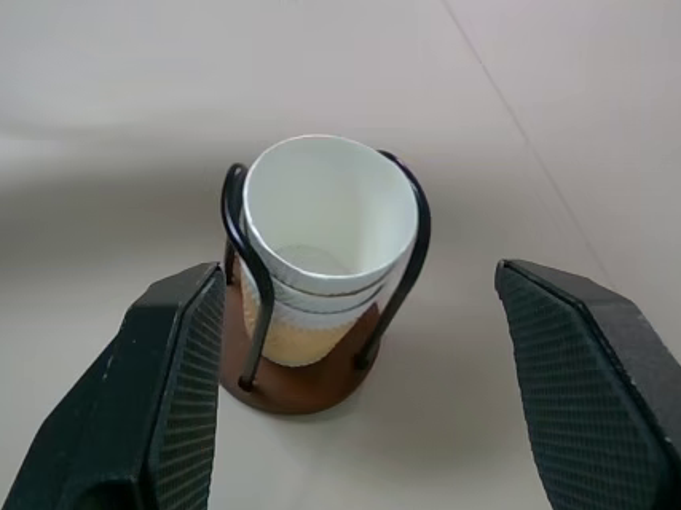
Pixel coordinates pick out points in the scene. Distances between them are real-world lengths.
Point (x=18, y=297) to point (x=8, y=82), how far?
Approx. 0.164 m
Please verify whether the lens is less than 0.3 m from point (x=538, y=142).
No
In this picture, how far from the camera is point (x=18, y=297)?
Approx. 0.338 m
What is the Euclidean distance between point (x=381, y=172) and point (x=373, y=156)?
Approx. 0.008 m
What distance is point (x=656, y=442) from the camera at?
Approx. 0.065 m
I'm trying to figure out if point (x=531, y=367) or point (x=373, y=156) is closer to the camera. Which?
Point (x=531, y=367)
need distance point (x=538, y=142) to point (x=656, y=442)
Approx. 0.443 m
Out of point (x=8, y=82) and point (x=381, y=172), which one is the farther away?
Point (x=8, y=82)
